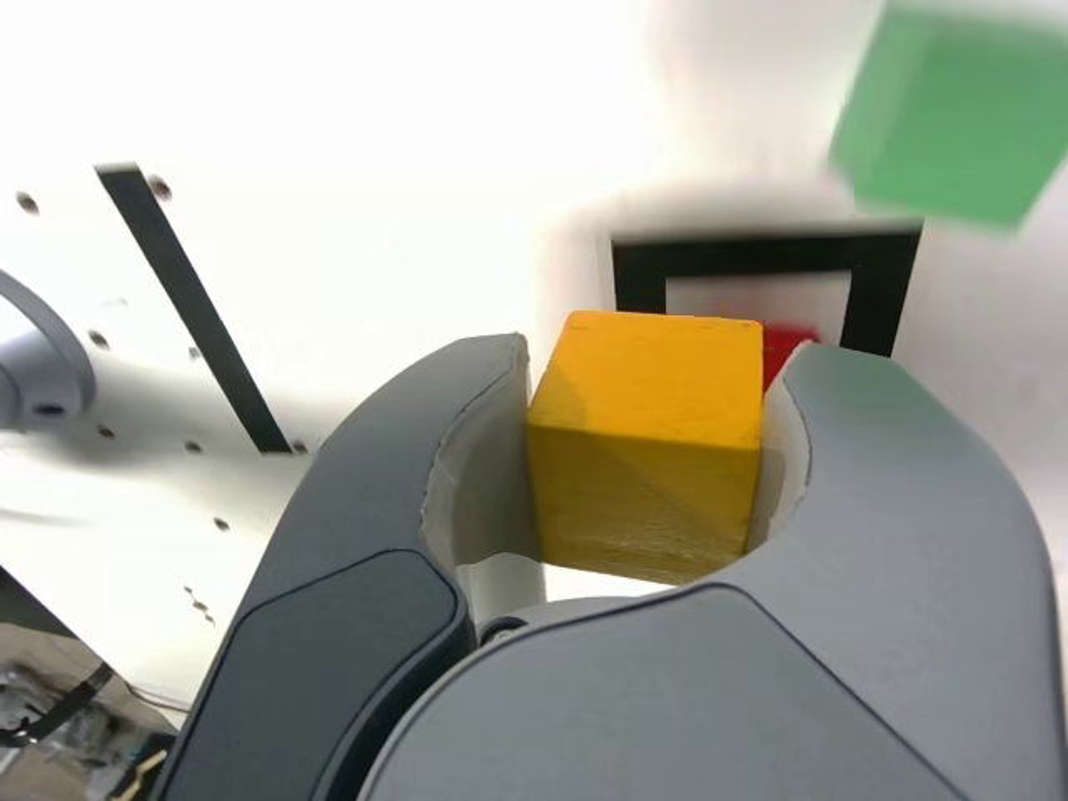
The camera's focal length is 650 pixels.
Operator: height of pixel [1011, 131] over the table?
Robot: About 4.1 cm
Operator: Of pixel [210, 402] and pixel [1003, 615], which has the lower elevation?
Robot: Pixel [210, 402]
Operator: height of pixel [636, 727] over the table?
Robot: About 18.5 cm
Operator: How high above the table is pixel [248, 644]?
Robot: About 18.0 cm
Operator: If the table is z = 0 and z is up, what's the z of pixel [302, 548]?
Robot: About 16.7 cm
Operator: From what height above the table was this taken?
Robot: About 20.8 cm
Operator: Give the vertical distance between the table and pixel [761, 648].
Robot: About 17.6 cm
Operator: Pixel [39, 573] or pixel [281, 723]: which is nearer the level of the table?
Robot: Pixel [39, 573]
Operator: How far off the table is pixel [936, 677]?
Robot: About 17.7 cm
